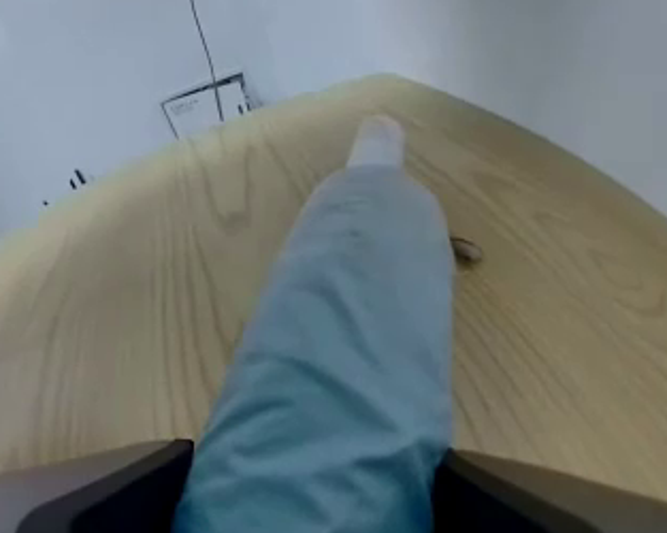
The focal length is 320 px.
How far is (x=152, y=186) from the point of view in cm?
33.4

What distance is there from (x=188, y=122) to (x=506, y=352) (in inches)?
48.04

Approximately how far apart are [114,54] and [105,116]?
22.0 centimetres

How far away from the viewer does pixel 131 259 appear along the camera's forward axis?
0.247m

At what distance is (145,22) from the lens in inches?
31.20

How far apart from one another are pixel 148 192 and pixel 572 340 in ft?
1.287

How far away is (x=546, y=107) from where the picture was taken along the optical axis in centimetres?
24.8

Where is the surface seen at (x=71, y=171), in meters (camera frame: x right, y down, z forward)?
(-1.016, -0.390, 1.023)

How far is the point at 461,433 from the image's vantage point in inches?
4.68

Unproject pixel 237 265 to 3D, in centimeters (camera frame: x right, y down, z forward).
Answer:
(-6.6, -0.1, 21.7)

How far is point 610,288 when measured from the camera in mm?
156

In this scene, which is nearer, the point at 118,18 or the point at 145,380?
the point at 145,380

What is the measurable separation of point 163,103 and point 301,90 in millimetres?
579

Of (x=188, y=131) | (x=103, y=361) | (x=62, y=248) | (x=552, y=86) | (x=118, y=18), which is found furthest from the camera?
(x=188, y=131)

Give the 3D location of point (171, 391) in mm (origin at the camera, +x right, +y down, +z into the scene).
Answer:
(-88, 67, 155)

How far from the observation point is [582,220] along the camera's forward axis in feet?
0.649

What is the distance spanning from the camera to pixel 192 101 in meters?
0.999

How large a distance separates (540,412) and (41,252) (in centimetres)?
46.8

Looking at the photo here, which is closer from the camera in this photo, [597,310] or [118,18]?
[597,310]

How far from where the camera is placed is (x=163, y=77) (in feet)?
3.042

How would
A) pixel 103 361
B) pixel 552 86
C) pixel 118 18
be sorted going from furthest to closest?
pixel 118 18, pixel 552 86, pixel 103 361

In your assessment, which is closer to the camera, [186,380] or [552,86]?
[186,380]

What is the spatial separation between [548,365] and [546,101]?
23.8 centimetres
